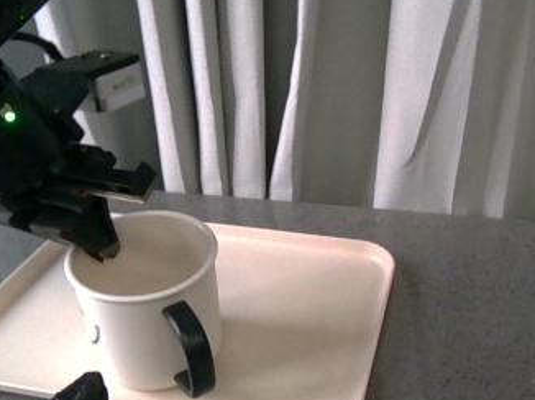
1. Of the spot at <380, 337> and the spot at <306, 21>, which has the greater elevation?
spot at <306, 21>
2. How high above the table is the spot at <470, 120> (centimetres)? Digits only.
10.4
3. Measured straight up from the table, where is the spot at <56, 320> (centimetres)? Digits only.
0.0
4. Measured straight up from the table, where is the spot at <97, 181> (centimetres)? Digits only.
15.0
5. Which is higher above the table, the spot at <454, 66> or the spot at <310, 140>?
spot at <454, 66>
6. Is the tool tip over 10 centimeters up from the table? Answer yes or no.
Yes.
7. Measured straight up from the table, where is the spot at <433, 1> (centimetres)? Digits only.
20.3
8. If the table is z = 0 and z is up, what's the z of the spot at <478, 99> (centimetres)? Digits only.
12.3
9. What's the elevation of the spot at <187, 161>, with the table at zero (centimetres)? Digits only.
3.5
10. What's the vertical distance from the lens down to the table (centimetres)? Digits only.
31.0
